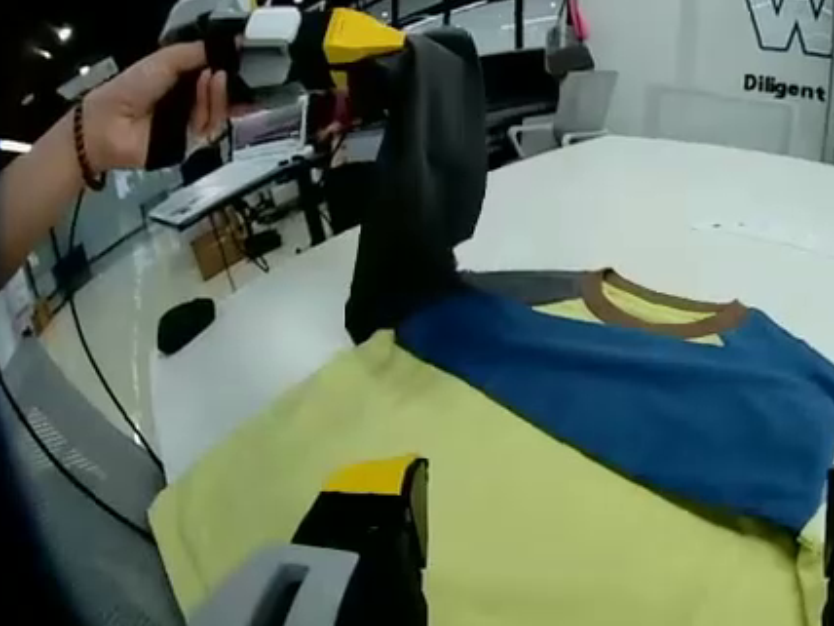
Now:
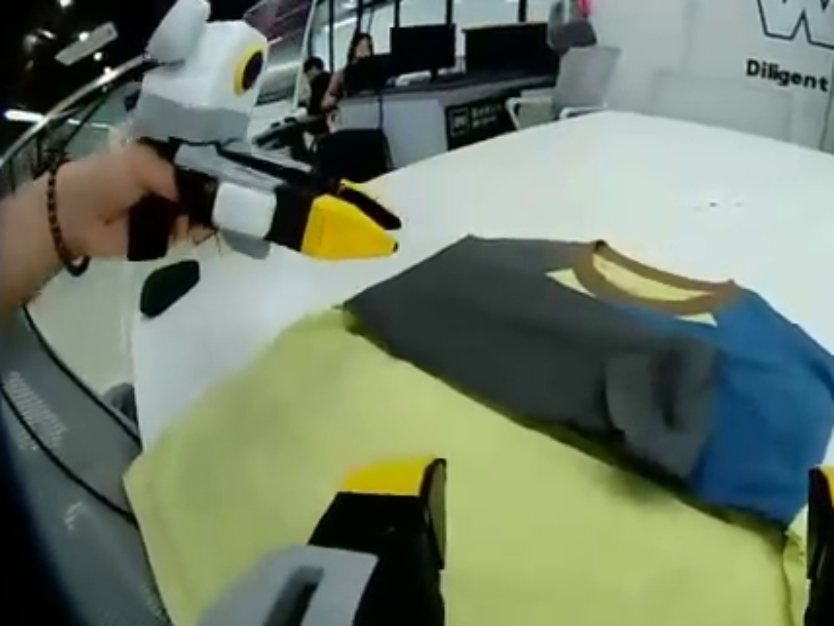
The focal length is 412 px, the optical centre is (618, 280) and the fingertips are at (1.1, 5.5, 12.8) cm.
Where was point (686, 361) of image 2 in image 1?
[696, 380]
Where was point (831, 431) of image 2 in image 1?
out of view
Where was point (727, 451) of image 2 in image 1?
[739, 462]
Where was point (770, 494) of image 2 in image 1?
[782, 501]
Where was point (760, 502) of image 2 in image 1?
[772, 509]
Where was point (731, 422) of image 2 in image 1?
[742, 435]
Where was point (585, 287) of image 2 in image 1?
[595, 315]
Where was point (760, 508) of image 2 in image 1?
[772, 515]
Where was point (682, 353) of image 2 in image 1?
[692, 373]
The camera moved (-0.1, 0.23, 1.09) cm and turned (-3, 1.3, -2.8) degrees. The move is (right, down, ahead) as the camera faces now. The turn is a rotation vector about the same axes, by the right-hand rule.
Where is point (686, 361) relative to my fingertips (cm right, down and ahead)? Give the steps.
Match in image 1: (696, 380)
Lens distortion: small
Without the rotation = (696, 380) rotated by (3, -1.3, 2.8) degrees = (681, 360)
Disparity in x = 681 - 686 = -5 px, too small to triangulate
Depth ≈ 24.2 cm
Right of the camera ≈ 4.1 cm
Down from the camera ≈ 4.9 cm
From the fingertips = (right, down, depth) - fingertips = (4.1, 4.9, 24.2) - (1.1, 5.5, 12.8) = (3.0, -0.6, 11.4) cm
Between the fingers? no
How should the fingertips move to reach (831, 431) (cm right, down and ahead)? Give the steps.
Match in image 1: out of view, so can't triangulate
Depth ≈ 19.2 cm
Right of the camera ≈ 11.6 cm
Down from the camera ≈ 8.2 cm
From the fingertips = (right, down, depth) - fingertips = (11.6, 8.2, 19.2) - (1.1, 5.5, 12.8) = (10.5, 2.7, 6.4) cm
Between the fingers? no
